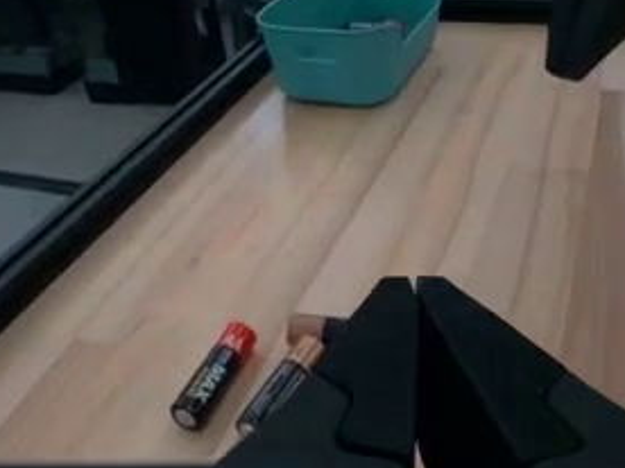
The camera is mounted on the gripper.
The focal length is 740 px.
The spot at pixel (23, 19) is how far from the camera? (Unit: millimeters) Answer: The camera is separated from the spot at pixel (23, 19) by 2634mm.
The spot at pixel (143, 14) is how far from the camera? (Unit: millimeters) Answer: The camera is separated from the spot at pixel (143, 14) by 2396mm.
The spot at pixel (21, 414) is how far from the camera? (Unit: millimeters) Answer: The camera is separated from the spot at pixel (21, 414) by 310mm.
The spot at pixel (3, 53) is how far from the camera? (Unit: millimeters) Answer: The camera is separated from the spot at pixel (3, 53) by 2755mm.
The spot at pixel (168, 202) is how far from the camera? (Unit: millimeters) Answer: The camera is separated from the spot at pixel (168, 202) by 431mm.
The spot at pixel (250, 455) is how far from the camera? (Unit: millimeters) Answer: The camera is separated from the spot at pixel (250, 455) by 59mm.
